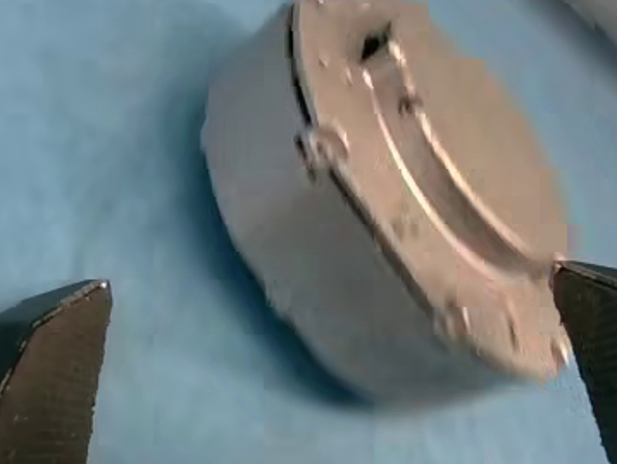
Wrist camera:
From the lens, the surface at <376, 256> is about thirteen centimetres away.
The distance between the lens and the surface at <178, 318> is fourteen centimetres.
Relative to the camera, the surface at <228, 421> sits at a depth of fourteen centimetres.
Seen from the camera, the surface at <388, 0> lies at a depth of sixteen centimetres.
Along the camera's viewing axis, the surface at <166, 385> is thirteen centimetres out.
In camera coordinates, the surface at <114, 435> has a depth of twelve centimetres.
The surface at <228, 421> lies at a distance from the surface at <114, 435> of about three centimetres.
